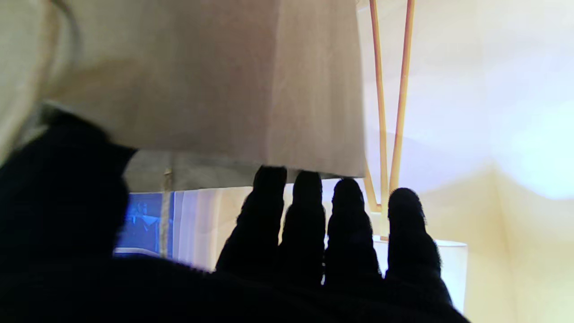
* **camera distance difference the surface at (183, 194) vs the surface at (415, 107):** 12.1 centimeters
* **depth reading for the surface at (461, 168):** 39.6 centimeters
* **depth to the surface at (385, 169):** 44.6 centimeters
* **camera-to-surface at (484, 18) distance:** 40.2 centimeters
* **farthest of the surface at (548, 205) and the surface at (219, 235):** the surface at (219, 235)
